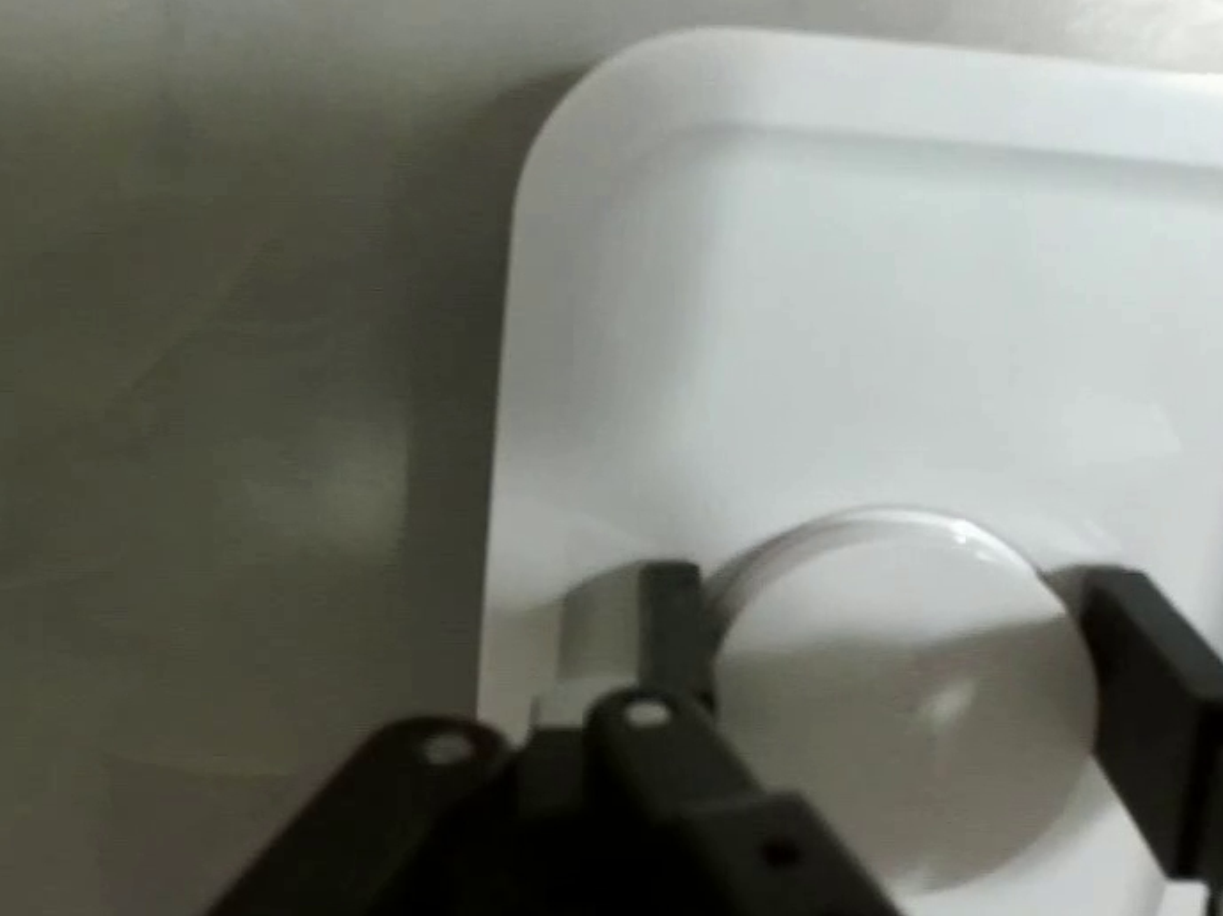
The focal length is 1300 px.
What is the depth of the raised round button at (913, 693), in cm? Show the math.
Actual size: about 5.4 cm
Opposite edges: (787, 532), (1029, 843)
Size in the image = sqrt((1029 - 787)^2 + (843 - 532)^2) = 394 px
Distance = focal length * actual size / size in the image = 1300 * 5.4 / 394 = 17.8 cm
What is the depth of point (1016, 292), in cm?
17.7
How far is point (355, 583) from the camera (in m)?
0.204
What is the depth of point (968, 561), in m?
0.172
